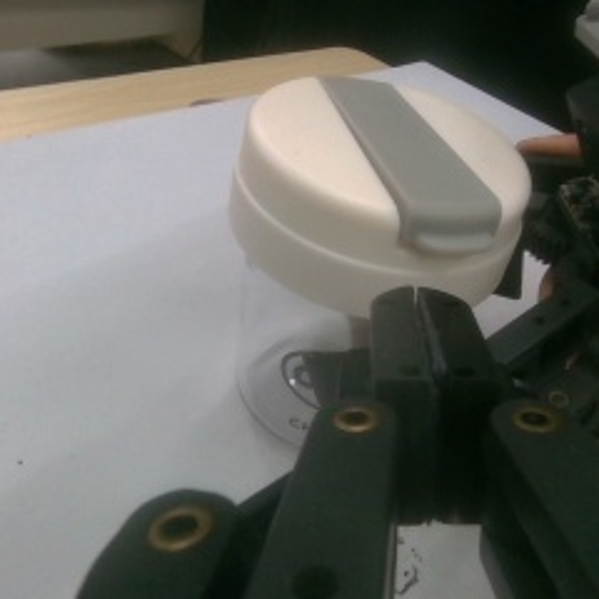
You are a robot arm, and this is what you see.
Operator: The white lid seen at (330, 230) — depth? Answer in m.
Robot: 0.126 meters
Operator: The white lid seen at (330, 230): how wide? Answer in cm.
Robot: 7.5 centimeters
